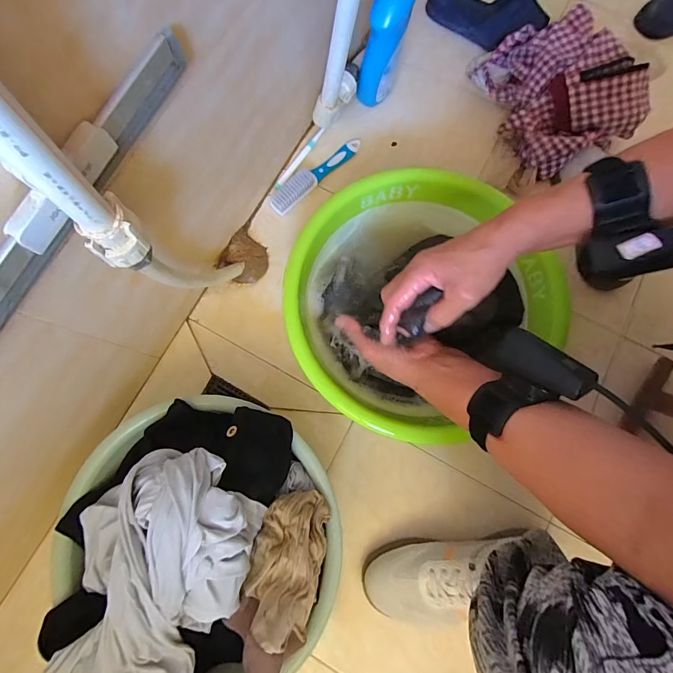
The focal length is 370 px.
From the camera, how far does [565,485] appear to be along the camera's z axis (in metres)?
0.264

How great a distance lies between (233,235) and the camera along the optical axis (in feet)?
1.879

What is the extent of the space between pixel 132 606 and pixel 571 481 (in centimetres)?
38.3

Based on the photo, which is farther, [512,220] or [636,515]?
[512,220]

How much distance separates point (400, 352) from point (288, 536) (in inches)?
8.86

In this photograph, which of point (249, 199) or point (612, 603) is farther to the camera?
point (249, 199)

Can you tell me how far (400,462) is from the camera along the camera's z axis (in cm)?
54.9

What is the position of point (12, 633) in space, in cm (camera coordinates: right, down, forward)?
(-42.0, 38.2, 46.1)

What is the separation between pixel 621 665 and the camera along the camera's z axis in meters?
0.180

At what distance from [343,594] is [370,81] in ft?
2.518

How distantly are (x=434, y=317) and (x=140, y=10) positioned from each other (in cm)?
33.5

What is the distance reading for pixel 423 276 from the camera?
1.143ft

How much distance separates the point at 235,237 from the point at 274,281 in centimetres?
9.4

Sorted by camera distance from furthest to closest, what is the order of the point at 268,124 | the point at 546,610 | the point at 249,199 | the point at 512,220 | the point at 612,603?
the point at 249,199, the point at 268,124, the point at 512,220, the point at 546,610, the point at 612,603

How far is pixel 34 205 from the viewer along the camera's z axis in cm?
23.0

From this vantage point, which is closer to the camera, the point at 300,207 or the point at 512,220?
the point at 512,220

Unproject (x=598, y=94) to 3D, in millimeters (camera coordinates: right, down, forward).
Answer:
(380, -355, 560)

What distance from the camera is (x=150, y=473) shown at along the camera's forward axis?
13.86 inches

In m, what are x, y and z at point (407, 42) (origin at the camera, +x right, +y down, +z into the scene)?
(0.126, -0.533, 0.660)

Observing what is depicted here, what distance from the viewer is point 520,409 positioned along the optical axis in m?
0.313

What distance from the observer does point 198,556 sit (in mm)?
319

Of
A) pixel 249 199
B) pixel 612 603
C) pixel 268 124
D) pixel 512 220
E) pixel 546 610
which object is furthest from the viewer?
pixel 249 199

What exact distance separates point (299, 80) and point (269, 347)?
40.1 centimetres
